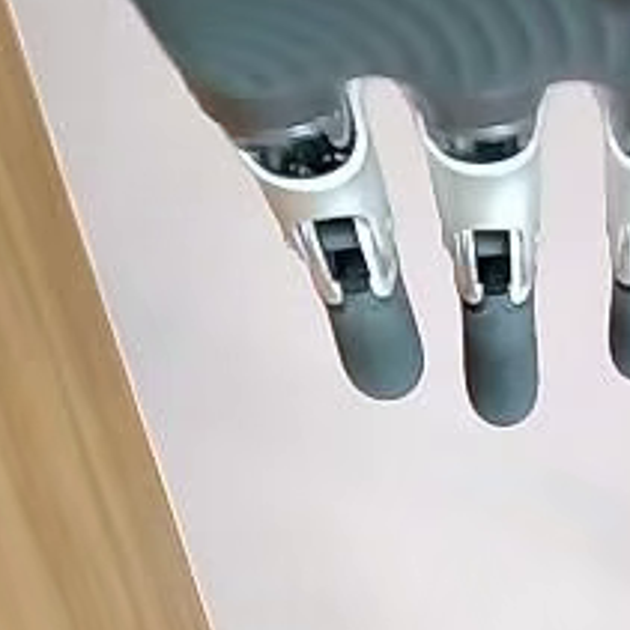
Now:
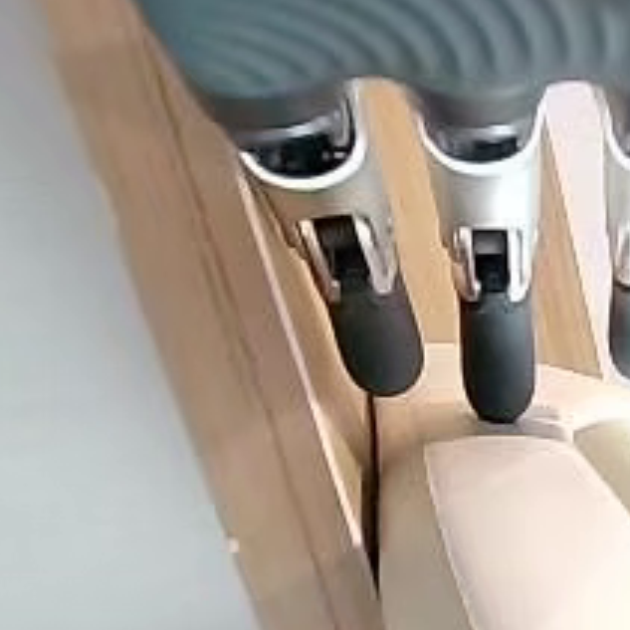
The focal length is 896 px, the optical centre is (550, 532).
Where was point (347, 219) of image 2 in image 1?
on the gripper
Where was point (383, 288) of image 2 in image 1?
on the gripper
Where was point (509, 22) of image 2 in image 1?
on the gripper
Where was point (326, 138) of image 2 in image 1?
on the gripper
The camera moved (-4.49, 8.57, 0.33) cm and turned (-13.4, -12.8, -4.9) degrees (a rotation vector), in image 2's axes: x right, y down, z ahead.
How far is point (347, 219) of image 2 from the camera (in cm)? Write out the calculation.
Same point in image 1: it moves with the camera, so can't triangulate
Depth ~ 11.7 cm
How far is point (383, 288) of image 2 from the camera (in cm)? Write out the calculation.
Same point in image 1: it moves with the camera, so can't triangulate
Depth ~ 13.2 cm
